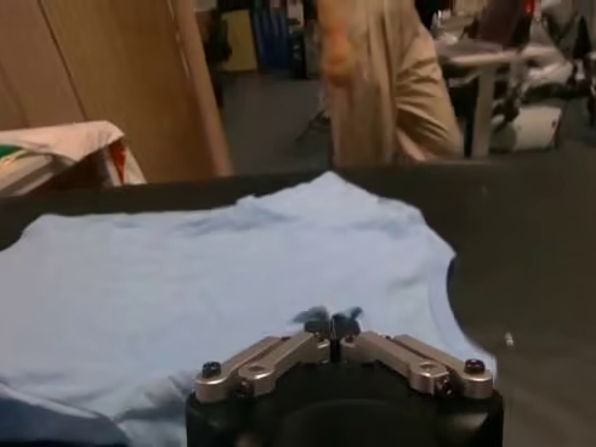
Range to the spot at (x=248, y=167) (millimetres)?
3276 mm.
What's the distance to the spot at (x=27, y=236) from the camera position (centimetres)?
53.6 cm.
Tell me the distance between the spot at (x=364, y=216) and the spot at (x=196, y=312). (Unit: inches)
9.2 in.
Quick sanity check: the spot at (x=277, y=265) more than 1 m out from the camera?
Nope.
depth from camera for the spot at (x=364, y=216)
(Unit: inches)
19.5 in.
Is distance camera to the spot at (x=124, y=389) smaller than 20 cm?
Nope.
